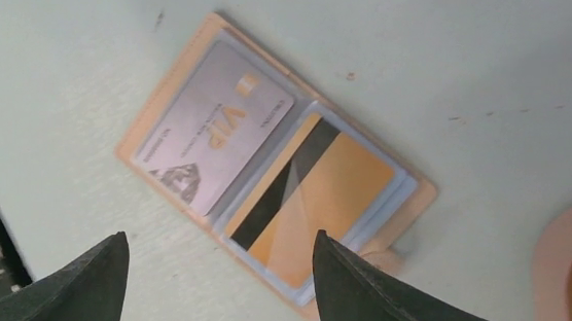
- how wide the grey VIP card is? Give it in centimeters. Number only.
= 5.4
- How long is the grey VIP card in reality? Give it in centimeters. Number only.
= 8.6
